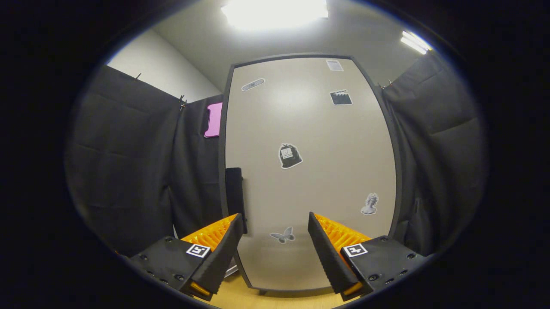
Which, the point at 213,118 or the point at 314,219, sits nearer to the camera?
the point at 314,219

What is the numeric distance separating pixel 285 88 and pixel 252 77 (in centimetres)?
11.6

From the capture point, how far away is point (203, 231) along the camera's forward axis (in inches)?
3.64

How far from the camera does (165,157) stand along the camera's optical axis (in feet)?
2.771

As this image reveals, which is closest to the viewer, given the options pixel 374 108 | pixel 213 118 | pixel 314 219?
pixel 314 219

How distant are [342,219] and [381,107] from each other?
0.290 meters

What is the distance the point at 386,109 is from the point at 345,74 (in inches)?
5.64

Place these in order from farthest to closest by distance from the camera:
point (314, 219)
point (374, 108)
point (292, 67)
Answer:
point (292, 67), point (374, 108), point (314, 219)

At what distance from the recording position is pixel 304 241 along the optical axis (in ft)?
0.736

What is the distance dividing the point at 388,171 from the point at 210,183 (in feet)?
3.026

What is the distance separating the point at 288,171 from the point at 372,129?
20.2cm

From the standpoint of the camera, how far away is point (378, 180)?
21.2cm

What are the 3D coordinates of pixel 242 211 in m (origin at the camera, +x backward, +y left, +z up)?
(-0.239, 0.064, -0.117)

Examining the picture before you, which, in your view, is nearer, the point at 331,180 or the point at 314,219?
the point at 314,219

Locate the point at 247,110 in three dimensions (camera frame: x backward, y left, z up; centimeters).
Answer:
(-29.6, 6.5, 12.2)

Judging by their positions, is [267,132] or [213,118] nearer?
[267,132]

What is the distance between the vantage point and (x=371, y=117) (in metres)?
0.231

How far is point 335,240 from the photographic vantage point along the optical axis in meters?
0.083

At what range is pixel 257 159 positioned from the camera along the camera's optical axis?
272 millimetres

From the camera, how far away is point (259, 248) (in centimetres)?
23.8

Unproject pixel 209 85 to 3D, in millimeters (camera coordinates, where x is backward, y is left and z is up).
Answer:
(-2008, 1233, 1526)

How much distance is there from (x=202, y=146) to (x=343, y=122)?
93.3 cm

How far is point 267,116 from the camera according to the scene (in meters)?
0.283
